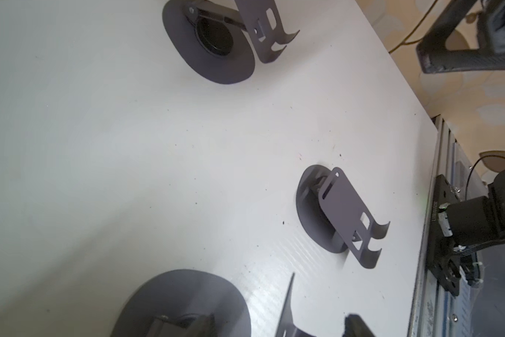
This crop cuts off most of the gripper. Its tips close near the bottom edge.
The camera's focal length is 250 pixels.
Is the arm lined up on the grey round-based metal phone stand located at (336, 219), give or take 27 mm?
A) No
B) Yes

A) No

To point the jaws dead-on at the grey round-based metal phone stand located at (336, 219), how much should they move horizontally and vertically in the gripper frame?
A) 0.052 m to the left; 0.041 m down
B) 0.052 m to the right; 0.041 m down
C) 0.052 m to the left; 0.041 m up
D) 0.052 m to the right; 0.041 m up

B) 0.052 m to the right; 0.041 m down

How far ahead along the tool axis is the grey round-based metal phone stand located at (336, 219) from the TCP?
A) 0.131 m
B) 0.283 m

A) 0.131 m

